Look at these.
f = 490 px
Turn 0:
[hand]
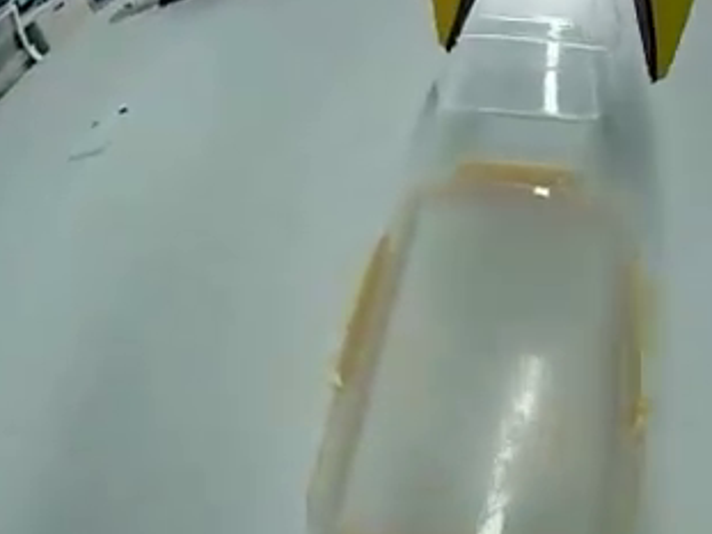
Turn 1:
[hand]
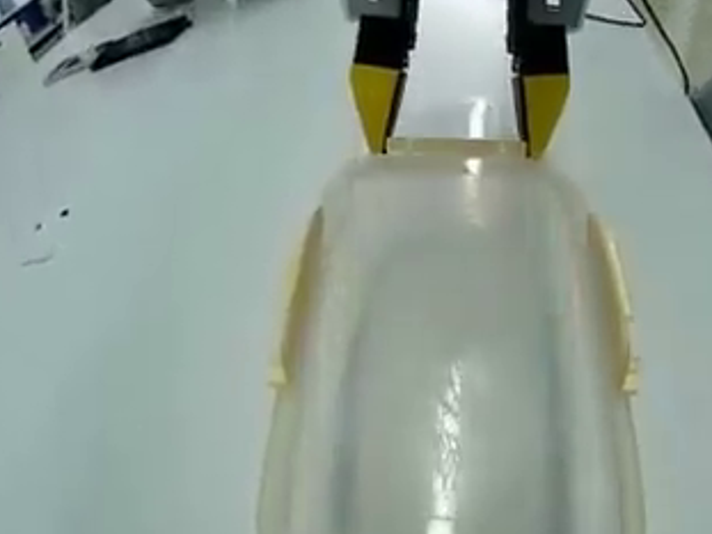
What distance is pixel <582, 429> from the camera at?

17.6 cm

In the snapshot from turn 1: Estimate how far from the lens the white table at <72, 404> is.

27.6 cm

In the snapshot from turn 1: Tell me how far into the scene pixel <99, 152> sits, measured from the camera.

47.1 cm

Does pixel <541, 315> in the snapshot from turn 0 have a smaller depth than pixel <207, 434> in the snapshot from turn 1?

yes

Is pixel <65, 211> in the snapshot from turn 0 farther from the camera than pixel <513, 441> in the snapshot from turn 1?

yes

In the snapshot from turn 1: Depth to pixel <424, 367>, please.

20.2 cm

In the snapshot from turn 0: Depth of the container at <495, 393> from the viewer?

16.5 cm

